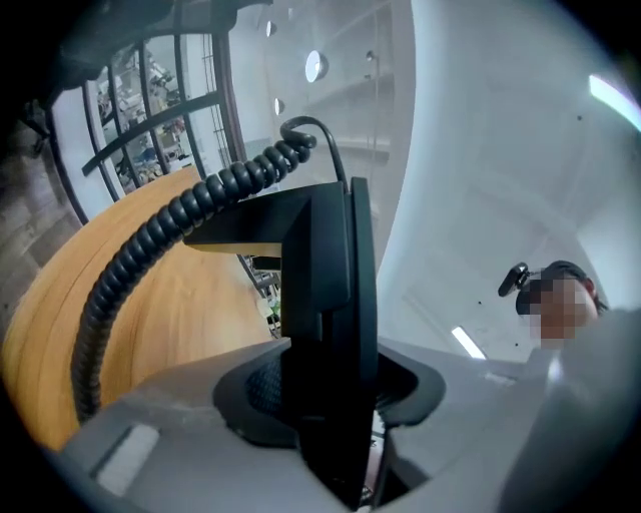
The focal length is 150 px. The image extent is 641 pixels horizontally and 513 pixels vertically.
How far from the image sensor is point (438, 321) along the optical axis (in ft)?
8.947

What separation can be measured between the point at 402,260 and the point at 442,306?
5.383 feet

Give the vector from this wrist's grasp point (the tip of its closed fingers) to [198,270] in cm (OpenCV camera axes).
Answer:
(-40.0, -1.6, 28.3)

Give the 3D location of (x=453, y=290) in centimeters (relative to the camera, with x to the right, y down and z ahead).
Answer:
(246.1, 60.9, 234.1)

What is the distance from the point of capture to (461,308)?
7.267 feet

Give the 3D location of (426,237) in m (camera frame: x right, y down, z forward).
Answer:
(1.648, -0.328, 2.167)

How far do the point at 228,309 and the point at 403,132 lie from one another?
1.631 m

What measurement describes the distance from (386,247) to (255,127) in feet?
19.106

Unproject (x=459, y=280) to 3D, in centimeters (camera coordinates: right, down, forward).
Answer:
(245.3, 39.7, 219.7)

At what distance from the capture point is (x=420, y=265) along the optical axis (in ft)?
9.115

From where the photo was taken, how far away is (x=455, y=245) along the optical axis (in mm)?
2137

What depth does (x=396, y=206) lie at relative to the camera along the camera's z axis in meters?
1.347

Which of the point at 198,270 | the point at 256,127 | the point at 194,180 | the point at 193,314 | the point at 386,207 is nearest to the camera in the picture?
the point at 193,314

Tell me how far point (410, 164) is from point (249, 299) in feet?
5.239

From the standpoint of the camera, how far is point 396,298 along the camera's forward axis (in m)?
3.404

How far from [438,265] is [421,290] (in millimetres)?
765

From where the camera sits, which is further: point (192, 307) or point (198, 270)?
point (198, 270)

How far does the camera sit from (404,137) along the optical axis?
950 mm

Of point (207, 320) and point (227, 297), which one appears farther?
point (227, 297)

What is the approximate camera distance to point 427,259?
2703 mm

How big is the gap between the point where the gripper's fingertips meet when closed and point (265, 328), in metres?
0.969

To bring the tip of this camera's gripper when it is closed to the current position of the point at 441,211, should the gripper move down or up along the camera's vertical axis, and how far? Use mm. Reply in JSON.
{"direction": "up", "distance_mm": 754}

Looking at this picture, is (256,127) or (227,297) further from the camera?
(256,127)

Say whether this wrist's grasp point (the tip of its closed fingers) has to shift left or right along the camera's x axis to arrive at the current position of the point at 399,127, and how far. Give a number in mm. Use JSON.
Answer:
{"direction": "right", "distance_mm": 607}

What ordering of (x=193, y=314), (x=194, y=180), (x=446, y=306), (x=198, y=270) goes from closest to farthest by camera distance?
(x=193, y=314) < (x=198, y=270) < (x=194, y=180) < (x=446, y=306)

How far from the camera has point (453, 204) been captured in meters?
1.879

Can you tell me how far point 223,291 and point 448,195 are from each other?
269.2 cm
